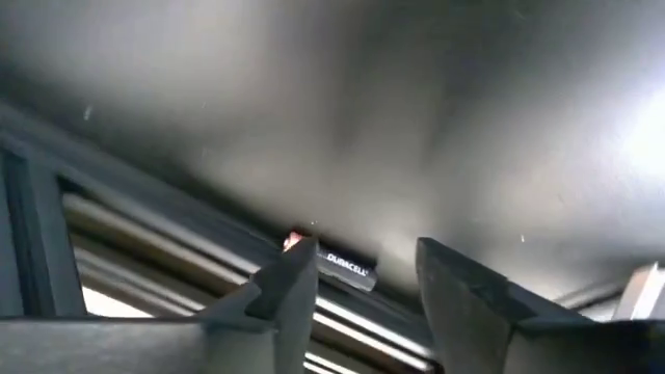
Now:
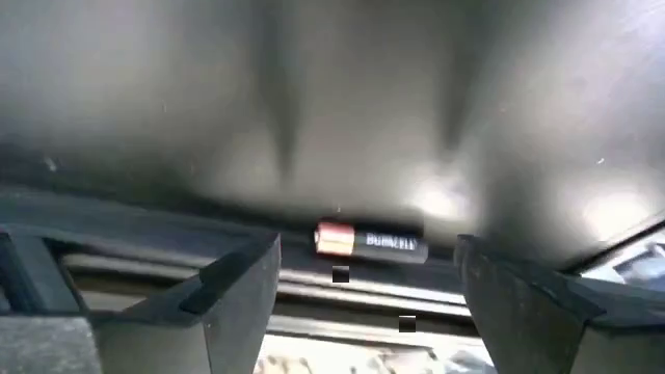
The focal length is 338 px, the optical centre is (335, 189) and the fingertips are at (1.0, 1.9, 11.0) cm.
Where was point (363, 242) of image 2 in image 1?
[323, 257]
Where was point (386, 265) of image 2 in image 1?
[335, 287]
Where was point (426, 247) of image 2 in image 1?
[375, 279]
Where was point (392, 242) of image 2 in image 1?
[348, 265]
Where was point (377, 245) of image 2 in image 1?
[335, 263]
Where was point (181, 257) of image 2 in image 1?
[166, 225]
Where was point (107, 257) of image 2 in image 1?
[103, 207]
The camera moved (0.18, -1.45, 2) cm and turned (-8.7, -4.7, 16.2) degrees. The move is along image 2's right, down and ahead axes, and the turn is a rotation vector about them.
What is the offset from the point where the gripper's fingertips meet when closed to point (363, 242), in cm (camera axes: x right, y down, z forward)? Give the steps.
In image 1: (323, 257)
Lens distortion: small
Without the rotation = (323, 257) rotated by (8.7, 4.7, -16.2) degrees = (362, 202)
Parallax in y = 202 - 242 = -40 px
Pixels from centre = 202 - 189 = 13 px
Depth = (focal length * move down - pixels from centre * move ahead) / parallax = (338 * (-1.45) - 13 * 2) / (-40) = (-490.1 - 26) / (-40) = -516.1 / (-40) = 12.9 cm
Right of the camera = (x - centre x) * depth / focal length = (363 - 335) * 12.9 / 338 = 1.1 cm
Down from the camera = (y - centre y) * depth / focal length = (242 - 189) * 12.9 / 338 = 2.0 cm
From the fingertips = (right, down, depth) - fingertips = (1.1, 2.0, 12.9) - (1.0, 1.9, 11.0) = (0.1, 0.1, 1.9) cm
Between the fingers? no
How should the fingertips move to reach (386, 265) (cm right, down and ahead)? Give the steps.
In image 1: (335, 287)
Lens distortion: small
Without the rotation = (335, 287) rotated by (8.7, 4.7, -16.2) degrees = (382, 227)
Parallax in y = 227 - 265 = -38 px
Pixels from centre = 227 - 189 = 38 px
Depth = (focal length * move down - pixels from centre * move ahead) / parallax = (338 * (-1.45) - 38 * 2) / (-38) = (-490.1 - 76) / (-38) = -566.1 / (-38) = 14.9 cm
Right of the camera = (x - centre x) * depth / focal length = (386 - 335) * 14.9 / 338 = 2.2 cm
Down from the camera = (y - centre y) * depth / focal length = (265 - 189) * 14.9 / 338 = 3.4 cm
From the fingertips = (right, down, depth) - fingertips = (2.2, 3.4, 14.9) - (1.0, 1.9, 11.0) = (1.2, 1.5, 3.9) cm
Between the fingers? no
